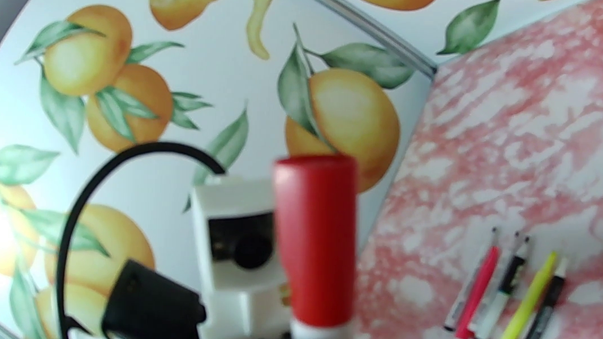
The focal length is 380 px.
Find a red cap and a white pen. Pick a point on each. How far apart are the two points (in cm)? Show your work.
Red cap: at (316, 188), depth ≈ 7.1 cm
White pen: at (507, 287), depth ≈ 35.7 cm
Difference in the image plane ≈ 22.9 cm
Depth difference = 35.7 − 7.1 = 28.6 cm
Total distance = √(difference in the image plane² + depth difference²) = √(22.9² + 28.6²) = 36.6 cm
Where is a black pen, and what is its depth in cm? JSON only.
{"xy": [545, 313], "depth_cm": 29.5}
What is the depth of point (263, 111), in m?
0.760
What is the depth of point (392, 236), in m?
0.652
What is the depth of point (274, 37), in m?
0.768
